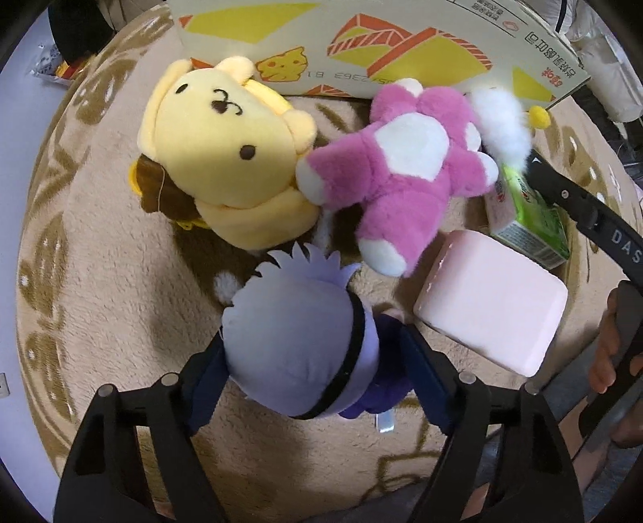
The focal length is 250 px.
> Give me the range from the camera to the yellow plush. Report lengths in cm.
9 cm
> how far away is the spot at (488, 136) from the spot at (417, 119)
Report lengths in cm.
5 cm
> Could you figure out which of the pink block and the spot at (348, 104) is farther away?
The spot at (348, 104)
